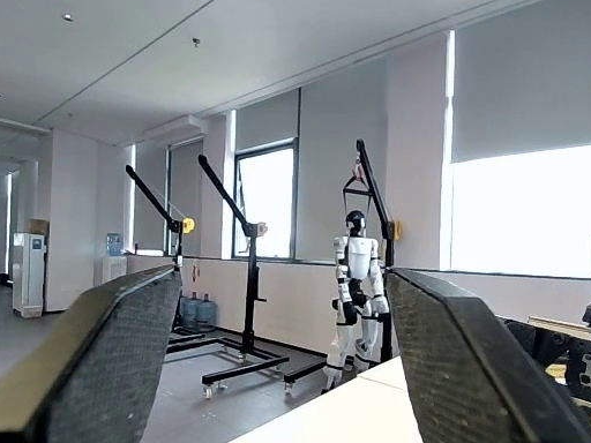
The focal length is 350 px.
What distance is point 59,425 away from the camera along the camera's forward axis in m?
0.049

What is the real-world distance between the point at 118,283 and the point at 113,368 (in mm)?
19

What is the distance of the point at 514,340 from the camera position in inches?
2.40

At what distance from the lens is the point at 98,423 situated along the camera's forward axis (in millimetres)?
58

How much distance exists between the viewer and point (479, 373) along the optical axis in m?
0.056

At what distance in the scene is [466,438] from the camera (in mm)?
58

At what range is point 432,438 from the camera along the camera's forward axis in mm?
71

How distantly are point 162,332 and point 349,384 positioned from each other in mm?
757

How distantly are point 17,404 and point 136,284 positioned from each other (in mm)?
31

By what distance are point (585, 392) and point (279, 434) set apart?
486mm

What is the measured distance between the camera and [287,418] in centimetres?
59.8

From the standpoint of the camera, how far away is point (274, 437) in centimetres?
53.2

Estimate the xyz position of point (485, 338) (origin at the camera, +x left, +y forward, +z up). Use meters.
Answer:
(-0.033, 0.061, -0.021)

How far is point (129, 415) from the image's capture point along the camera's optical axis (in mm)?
69

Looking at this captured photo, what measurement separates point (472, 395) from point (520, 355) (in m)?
0.010

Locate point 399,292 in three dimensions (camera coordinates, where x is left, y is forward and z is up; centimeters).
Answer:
(-2.7, 9.0, -1.9)

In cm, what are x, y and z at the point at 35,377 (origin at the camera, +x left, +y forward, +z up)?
(3.9, 5.1, -2.4)
